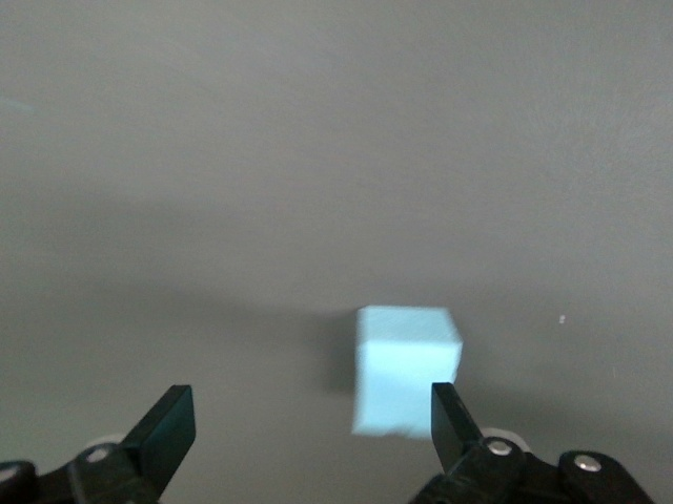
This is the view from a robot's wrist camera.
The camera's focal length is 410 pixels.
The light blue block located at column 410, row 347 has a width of 2.3 inches.
